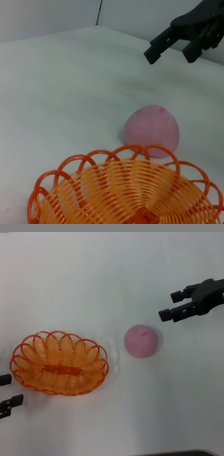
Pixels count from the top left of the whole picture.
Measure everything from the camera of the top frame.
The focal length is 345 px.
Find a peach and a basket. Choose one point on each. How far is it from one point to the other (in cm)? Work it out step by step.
Peach: pixel (151, 130), depth ≈ 35.7 cm
Basket: pixel (127, 202), depth ≈ 28.9 cm
Offset in the image plane ≈ 6.5 cm
Depth offset = 35.7 - 28.9 = 6.8 cm
Straight-line distance = √(offset in the image plane² + depth offset²) = √(6.5² + 6.8²) = 9.4 cm
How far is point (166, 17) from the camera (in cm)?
80.2
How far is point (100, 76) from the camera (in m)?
0.57
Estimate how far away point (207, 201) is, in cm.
29.7
